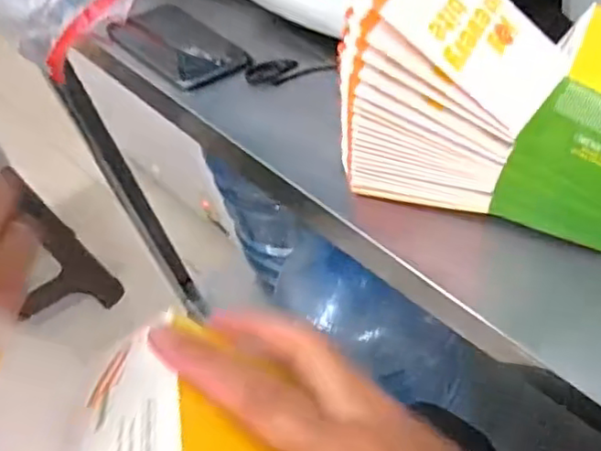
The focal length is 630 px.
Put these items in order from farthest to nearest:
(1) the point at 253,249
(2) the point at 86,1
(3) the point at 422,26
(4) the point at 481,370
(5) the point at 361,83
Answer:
(1) the point at 253,249 → (4) the point at 481,370 → (2) the point at 86,1 → (5) the point at 361,83 → (3) the point at 422,26

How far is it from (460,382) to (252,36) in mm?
527

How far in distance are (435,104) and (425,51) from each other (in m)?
0.036

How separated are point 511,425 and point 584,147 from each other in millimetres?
570

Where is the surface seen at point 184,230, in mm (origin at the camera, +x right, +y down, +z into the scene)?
(-319, 26, 2020)

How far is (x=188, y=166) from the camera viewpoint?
192.8cm

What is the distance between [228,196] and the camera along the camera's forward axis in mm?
1280

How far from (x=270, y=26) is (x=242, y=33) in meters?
0.031

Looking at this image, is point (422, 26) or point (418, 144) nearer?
point (422, 26)

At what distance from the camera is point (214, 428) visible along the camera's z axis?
0.214 metres

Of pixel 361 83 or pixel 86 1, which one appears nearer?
pixel 361 83

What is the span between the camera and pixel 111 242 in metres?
2.083

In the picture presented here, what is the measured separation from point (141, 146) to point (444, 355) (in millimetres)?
1207

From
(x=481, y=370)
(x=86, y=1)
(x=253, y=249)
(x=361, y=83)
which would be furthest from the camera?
(x=253, y=249)

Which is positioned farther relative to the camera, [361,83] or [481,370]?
[481,370]

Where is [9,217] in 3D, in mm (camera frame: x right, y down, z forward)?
(-99, -1, 258)

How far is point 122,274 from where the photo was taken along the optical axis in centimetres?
211.7

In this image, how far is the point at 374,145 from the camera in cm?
45.0

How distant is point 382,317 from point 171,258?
692 mm

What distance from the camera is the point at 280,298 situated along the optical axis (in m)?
0.976

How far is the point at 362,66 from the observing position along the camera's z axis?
41.2cm

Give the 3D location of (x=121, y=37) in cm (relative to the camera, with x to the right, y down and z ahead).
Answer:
(-17.4, -19.2, 75.0)

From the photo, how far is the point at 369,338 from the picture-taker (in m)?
0.886
